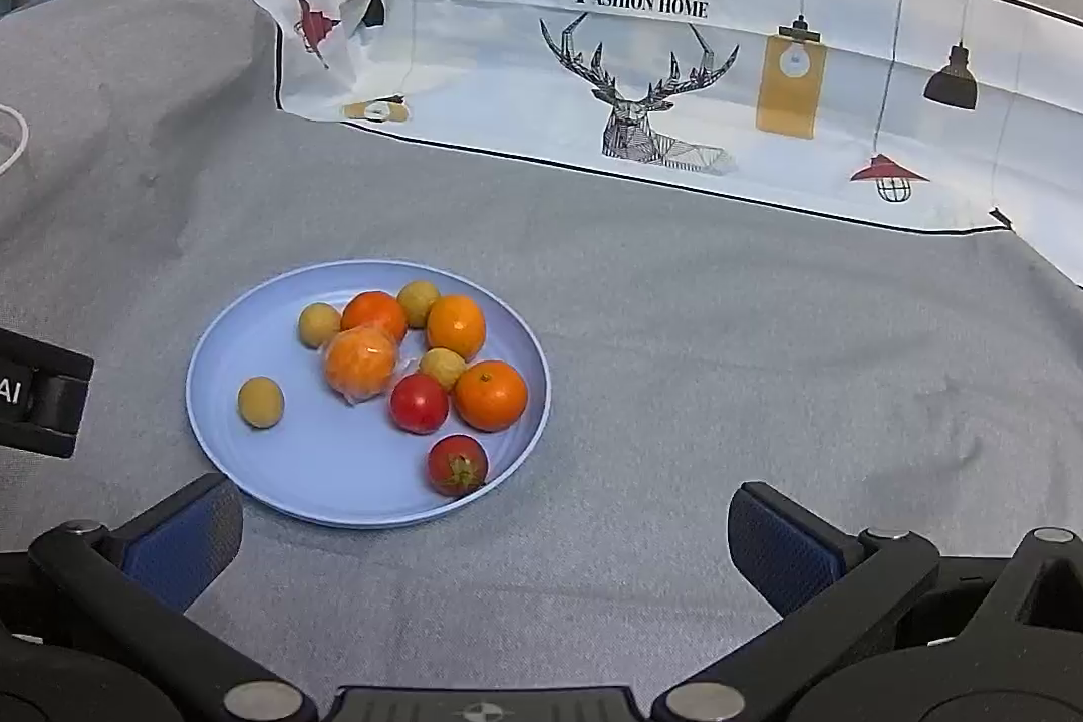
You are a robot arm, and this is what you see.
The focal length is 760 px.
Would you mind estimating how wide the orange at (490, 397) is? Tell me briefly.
Roughly 3.7 centimetres.
